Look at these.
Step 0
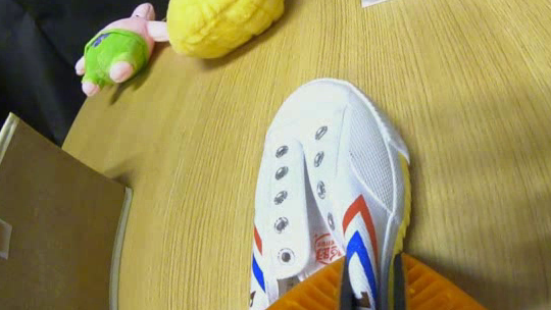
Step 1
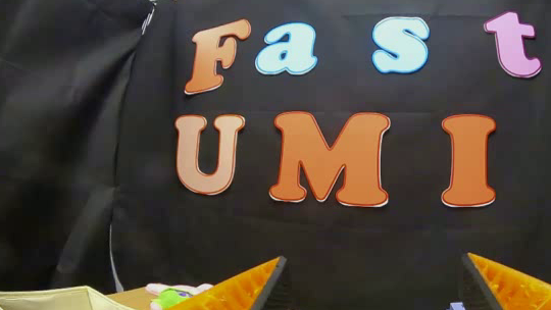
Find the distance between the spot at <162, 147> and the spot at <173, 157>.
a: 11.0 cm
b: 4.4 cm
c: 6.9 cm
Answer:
c: 6.9 cm
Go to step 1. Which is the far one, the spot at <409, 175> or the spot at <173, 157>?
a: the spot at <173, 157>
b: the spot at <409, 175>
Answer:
a: the spot at <173, 157>
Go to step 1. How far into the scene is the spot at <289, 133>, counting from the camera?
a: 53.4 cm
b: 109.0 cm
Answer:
b: 109.0 cm
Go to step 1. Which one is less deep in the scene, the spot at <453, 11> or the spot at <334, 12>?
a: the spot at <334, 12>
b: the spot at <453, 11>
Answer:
b: the spot at <453, 11>
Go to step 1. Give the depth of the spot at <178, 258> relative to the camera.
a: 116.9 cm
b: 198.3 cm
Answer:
a: 116.9 cm
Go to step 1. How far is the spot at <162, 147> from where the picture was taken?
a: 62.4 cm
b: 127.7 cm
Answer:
b: 127.7 cm
